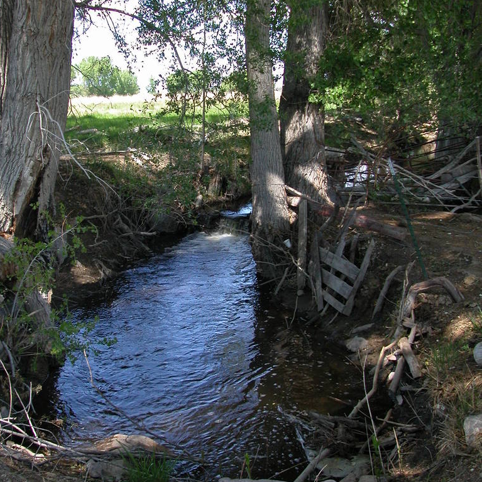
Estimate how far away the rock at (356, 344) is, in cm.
777.7
